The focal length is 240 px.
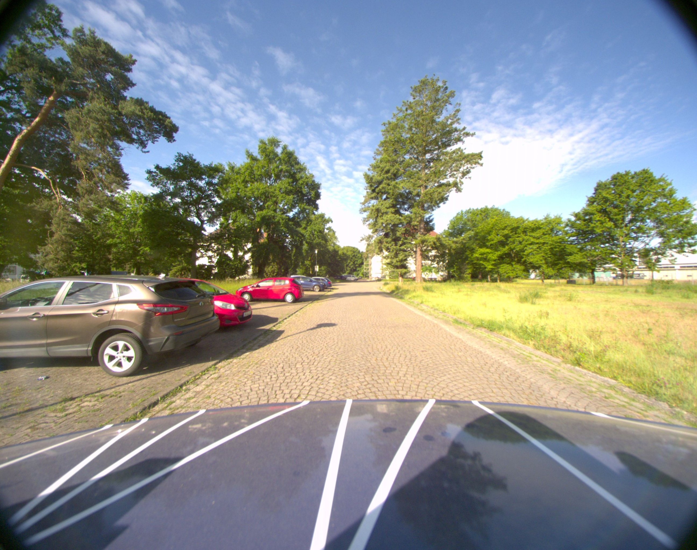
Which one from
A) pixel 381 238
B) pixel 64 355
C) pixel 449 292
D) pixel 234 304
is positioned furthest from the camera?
pixel 381 238

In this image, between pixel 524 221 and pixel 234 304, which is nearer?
pixel 234 304

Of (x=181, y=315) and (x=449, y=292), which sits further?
(x=449, y=292)

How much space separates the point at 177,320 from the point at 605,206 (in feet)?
111

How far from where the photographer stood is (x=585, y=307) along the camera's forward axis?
449 inches

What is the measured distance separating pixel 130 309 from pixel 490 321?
8335 mm

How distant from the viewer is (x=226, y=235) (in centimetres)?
3519

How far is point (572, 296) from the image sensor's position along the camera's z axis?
16.6m

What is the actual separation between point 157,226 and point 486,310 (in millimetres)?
35243

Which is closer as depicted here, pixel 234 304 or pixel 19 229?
pixel 234 304

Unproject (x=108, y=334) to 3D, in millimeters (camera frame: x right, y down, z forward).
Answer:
(-3634, 861, 3691)

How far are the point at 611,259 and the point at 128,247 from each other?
69993 mm

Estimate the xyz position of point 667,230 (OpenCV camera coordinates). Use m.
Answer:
(26.35, -3.94, 20.33)

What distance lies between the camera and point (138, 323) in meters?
3.75

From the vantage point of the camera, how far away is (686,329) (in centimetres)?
705

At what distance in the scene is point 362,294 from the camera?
2037 centimetres

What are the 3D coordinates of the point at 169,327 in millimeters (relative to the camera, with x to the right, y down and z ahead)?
(-2974, 818, 4035)

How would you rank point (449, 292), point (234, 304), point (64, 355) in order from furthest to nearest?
point (449, 292)
point (234, 304)
point (64, 355)

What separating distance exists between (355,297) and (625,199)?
26.1m

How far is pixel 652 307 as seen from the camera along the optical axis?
1109cm

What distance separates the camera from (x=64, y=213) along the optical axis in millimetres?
17904

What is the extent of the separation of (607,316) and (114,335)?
14.2 meters

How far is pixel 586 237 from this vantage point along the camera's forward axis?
86.4 ft
